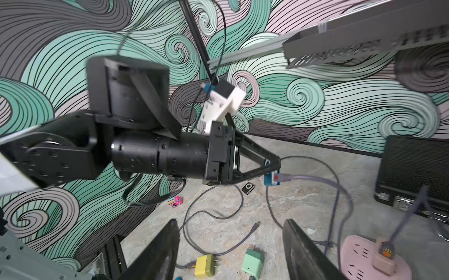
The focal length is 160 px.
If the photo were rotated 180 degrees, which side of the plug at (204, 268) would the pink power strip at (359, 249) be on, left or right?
Left.
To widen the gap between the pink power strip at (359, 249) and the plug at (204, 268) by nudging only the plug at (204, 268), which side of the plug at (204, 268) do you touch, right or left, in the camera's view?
Right.
